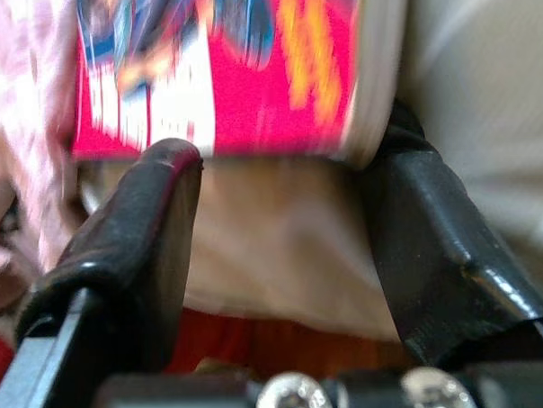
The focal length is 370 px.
* **how much farther the spot at (184, 4) is than the spot at (351, 53):** 4 centimetres.
* **the spot at (322, 74) depth:** 7 centimetres.
* **deeper object, the spot at (425, 203) vs the spot at (255, 91):** The spot at (255, 91).
* **camera depth of the spot at (286, 55):** 8 centimetres.
